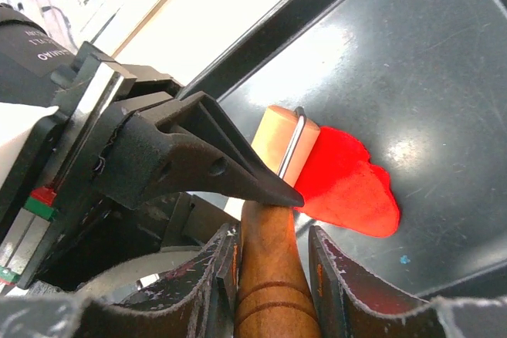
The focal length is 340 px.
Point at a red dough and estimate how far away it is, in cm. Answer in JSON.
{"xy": [343, 184], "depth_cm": 23.6}
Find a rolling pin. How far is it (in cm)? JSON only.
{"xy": [277, 335], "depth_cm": 9.4}
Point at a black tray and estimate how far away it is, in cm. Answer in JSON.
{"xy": [464, 82], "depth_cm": 20.8}
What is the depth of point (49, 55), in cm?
10.9
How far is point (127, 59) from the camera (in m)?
0.343
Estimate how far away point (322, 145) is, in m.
0.245
